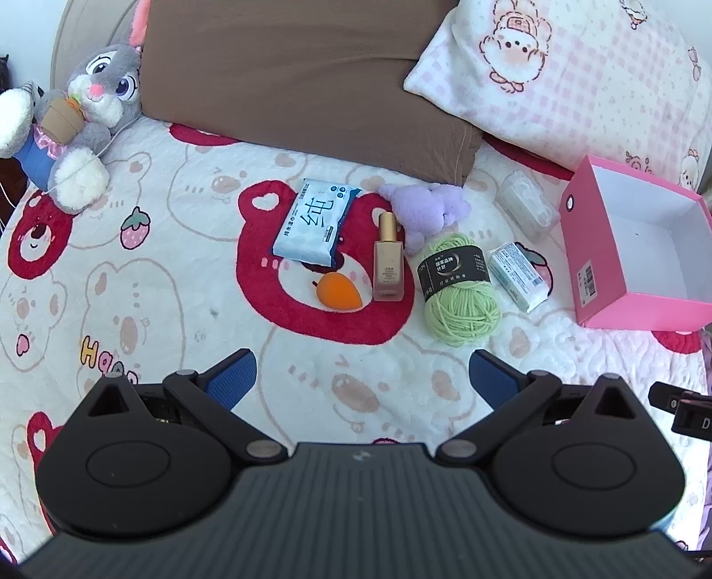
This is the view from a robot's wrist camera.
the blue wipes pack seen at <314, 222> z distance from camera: 40.9cm.
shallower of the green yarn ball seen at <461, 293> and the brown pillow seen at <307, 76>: The green yarn ball.
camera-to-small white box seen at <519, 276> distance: 37.4cm.
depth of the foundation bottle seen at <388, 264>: 37.8cm.
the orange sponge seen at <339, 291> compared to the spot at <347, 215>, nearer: The orange sponge seen at <339, 291>.
